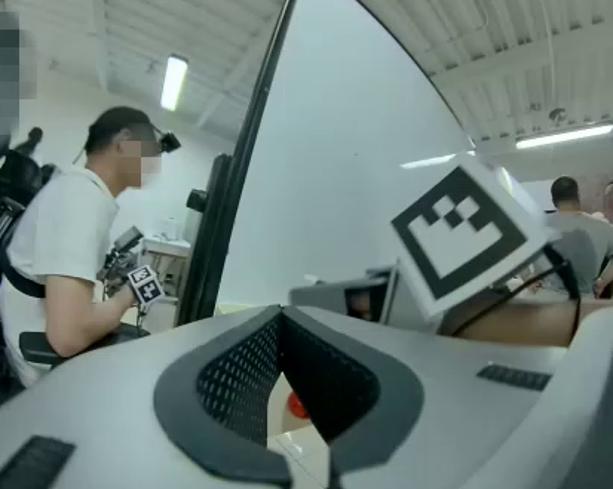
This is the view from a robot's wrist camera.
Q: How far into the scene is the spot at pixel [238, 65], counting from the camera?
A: Roughly 1.92 m.
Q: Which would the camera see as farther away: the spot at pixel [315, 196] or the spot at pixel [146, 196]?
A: The spot at pixel [146, 196].
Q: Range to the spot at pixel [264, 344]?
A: Roughly 0.09 m.
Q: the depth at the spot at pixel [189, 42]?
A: Roughly 1.56 m.
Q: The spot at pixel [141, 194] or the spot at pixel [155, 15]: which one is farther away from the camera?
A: The spot at pixel [141, 194].
